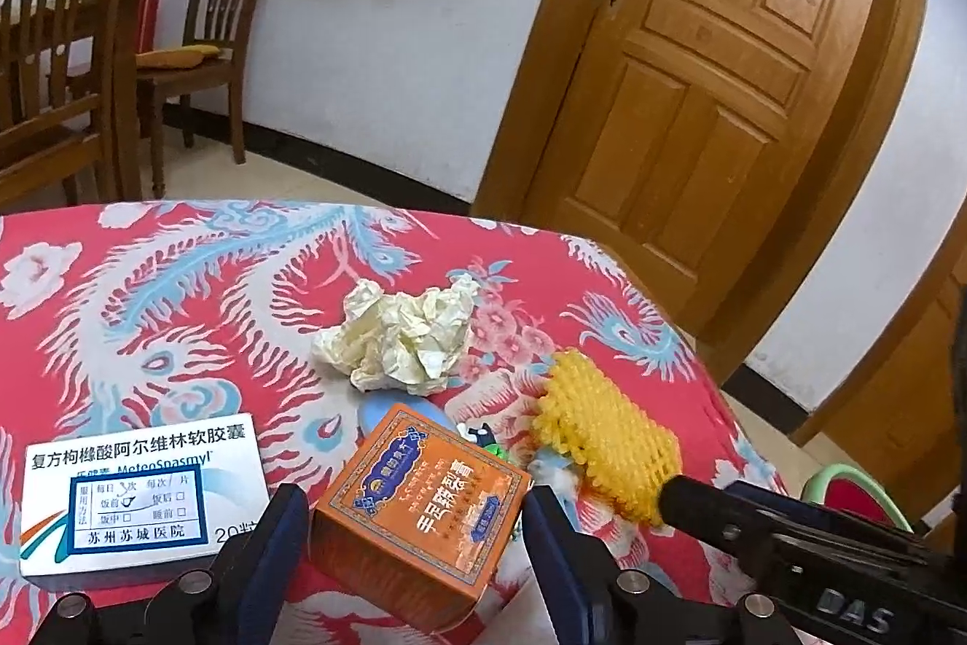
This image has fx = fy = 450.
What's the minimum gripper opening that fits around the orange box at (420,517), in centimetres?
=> 4.7cm
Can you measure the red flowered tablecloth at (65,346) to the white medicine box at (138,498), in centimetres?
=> Around 10.8cm, point to point.
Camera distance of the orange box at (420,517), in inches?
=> The depth is 4.4in.
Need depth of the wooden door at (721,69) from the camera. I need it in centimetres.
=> 86.6cm from the camera.
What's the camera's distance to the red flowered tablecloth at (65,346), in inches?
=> I'd estimate 6.5in.
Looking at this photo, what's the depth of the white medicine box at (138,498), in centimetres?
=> Approximately 11.7cm.
